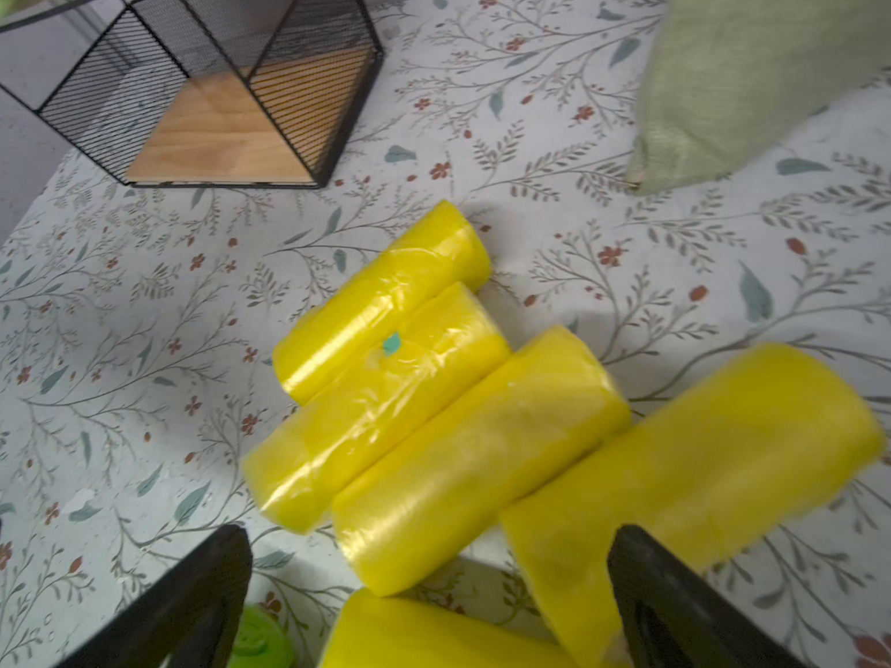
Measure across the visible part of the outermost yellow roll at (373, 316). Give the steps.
True size ≈ 13.4 cm
Edge pixels: (286, 390), (475, 231)
Size in the image = sqrt((475 - 286)^2 + (390 - 231)^2) = 247 px
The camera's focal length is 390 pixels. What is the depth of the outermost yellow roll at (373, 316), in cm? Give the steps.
Depth = focal length * true size / size in the image = 390 * 13.4 / 247 = 21.2 cm
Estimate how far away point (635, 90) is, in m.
0.274
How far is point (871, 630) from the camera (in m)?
0.141
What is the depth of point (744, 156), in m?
0.212
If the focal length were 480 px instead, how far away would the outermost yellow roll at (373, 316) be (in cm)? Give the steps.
Depth = focal length * true size / size in the image = 480 * 13.4 / 247 = 26.0 cm
